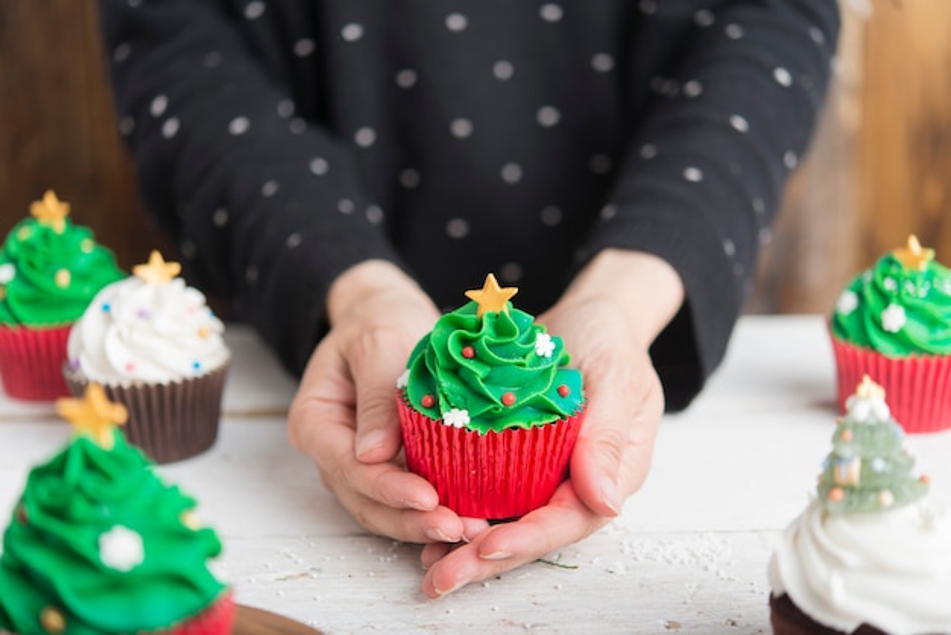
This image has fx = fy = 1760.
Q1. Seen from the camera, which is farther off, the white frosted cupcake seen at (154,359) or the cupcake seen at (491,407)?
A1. That's the white frosted cupcake.

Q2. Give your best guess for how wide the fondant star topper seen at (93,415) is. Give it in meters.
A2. Something like 0.020 m.

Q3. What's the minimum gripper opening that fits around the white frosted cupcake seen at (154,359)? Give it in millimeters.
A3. Approximately 70 mm.

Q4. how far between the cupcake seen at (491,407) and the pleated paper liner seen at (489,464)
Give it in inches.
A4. About 1.0 in apart.

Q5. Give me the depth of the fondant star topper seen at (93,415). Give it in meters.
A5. Close to 0.542 m.

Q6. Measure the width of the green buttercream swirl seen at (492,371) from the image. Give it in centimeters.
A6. About 6.5 cm across.

